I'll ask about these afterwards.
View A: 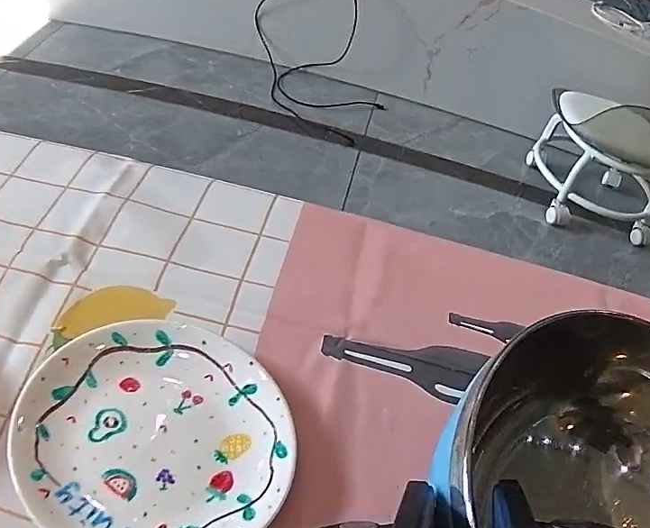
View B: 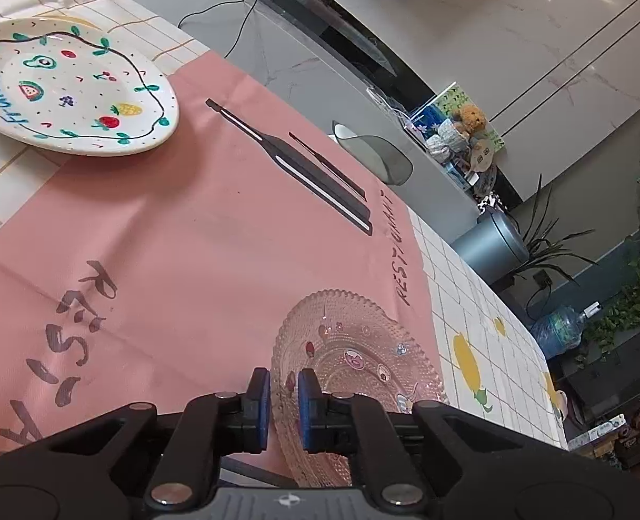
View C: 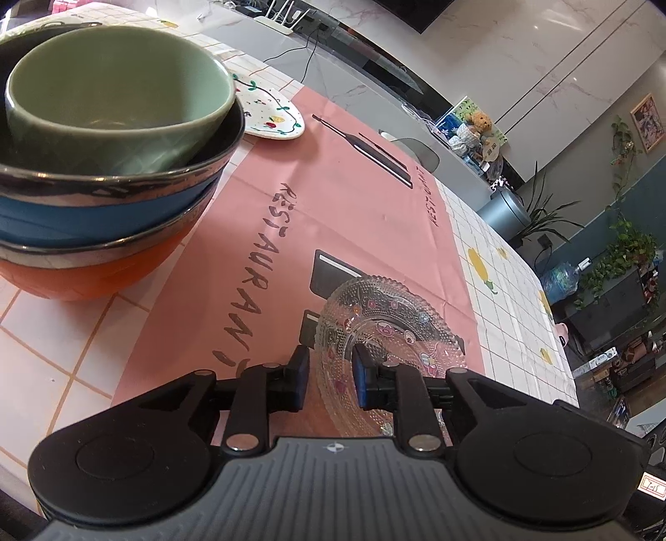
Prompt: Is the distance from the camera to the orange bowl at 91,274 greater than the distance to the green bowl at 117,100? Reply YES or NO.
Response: NO

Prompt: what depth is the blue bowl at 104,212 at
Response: ~60 millimetres

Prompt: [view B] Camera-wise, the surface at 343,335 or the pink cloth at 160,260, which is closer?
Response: the pink cloth at 160,260

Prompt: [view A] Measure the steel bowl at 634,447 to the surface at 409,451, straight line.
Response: ~172 millimetres

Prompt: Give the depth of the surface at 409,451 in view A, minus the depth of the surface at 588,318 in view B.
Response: -1774 millimetres

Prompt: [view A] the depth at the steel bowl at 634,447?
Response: ~184 millimetres

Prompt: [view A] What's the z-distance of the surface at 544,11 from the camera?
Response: ~1266 millimetres

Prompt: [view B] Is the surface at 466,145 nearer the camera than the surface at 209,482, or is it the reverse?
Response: the surface at 209,482

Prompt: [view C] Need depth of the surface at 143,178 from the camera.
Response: ~60 millimetres

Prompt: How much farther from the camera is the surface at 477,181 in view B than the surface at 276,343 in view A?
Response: 1259 millimetres

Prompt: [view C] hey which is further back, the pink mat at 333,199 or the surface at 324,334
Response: the pink mat at 333,199

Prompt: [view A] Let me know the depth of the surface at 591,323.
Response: ~179 millimetres

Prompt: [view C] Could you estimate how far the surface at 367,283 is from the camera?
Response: ~221 millimetres

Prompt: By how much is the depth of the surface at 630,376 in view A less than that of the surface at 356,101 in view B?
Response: 1126 millimetres

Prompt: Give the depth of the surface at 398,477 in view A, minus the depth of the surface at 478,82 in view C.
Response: -979 millimetres

